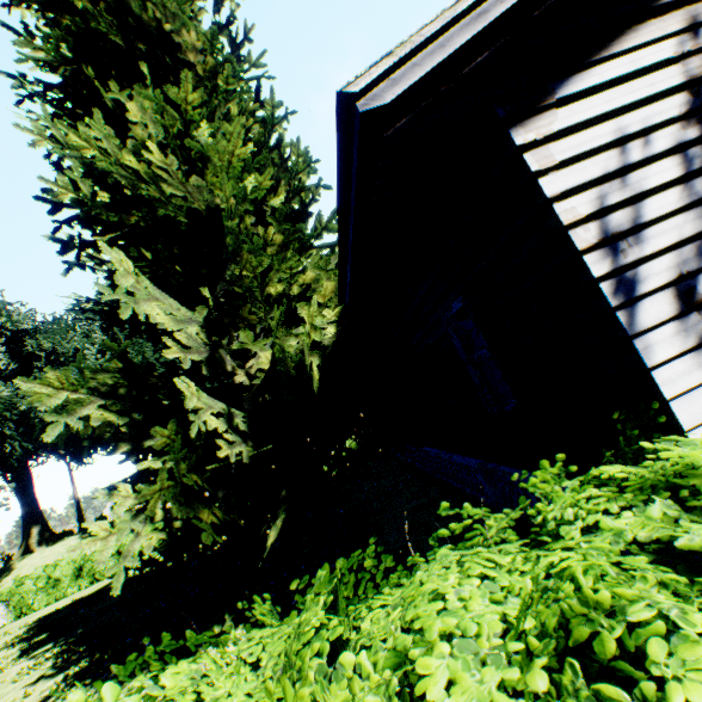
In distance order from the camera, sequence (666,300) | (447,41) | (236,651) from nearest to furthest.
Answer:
(236,651), (447,41), (666,300)

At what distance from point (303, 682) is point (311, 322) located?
15.7ft

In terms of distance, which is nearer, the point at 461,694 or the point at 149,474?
the point at 461,694

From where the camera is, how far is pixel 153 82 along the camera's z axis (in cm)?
1022

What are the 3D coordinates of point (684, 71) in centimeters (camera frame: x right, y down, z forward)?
(275, -231, 311)

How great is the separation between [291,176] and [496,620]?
32.6ft

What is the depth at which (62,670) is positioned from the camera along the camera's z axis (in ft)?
31.9

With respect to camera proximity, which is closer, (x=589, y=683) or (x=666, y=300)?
(x=589, y=683)

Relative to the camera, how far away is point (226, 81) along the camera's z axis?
8938mm

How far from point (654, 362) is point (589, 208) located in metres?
1.21

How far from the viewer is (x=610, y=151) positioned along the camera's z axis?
2946 mm

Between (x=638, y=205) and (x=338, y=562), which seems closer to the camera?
(x=338, y=562)

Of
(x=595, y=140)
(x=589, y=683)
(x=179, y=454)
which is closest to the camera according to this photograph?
(x=589, y=683)

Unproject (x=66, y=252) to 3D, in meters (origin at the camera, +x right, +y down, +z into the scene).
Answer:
(-6.77, -2.35, 9.09)

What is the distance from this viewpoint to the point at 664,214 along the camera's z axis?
2.85 m

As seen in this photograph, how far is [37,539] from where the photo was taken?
147 feet

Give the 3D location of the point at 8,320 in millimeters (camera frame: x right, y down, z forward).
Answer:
(-38586, -3483, 43251)

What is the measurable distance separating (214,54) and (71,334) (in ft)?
176

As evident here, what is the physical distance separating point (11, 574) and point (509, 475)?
5545 centimetres

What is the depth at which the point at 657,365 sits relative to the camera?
2628 mm

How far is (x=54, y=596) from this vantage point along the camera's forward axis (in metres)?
23.6

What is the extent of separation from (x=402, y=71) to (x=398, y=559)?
7.49 metres

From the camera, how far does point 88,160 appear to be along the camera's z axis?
8759 mm
